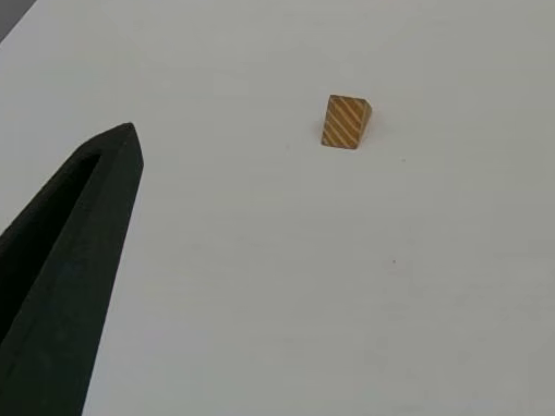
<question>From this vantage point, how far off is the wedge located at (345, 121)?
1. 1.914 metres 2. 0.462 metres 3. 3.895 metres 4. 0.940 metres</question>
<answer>2</answer>
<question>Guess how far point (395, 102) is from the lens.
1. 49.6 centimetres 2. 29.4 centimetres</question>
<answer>1</answer>
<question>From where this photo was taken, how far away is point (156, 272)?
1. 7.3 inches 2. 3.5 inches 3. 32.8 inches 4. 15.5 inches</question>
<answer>4</answer>
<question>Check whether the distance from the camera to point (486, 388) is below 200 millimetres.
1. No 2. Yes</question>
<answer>1</answer>
